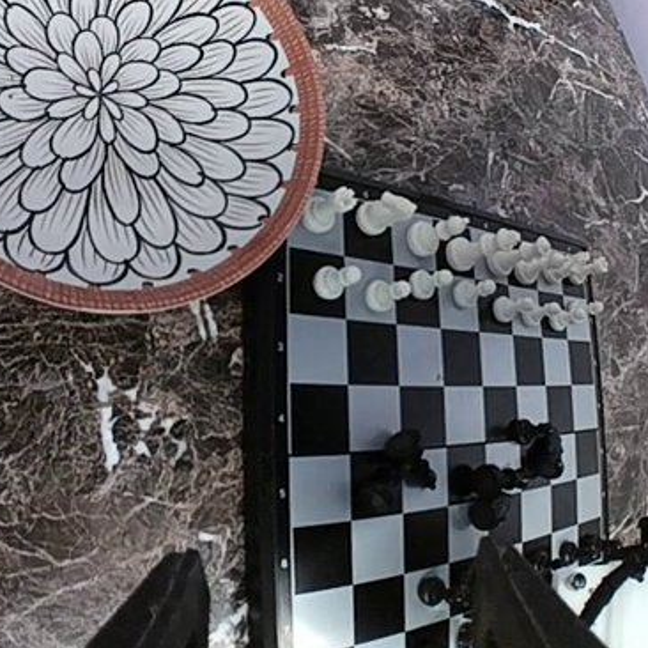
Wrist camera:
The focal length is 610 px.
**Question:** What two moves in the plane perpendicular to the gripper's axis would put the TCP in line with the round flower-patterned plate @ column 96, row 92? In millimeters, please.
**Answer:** left by 106mm and up by 51mm

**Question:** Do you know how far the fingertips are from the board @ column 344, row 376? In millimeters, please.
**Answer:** 190mm

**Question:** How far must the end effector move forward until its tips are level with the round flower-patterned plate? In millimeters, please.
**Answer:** 196mm

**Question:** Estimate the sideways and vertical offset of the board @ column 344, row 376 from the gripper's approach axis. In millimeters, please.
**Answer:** right by 5mm and down by 80mm

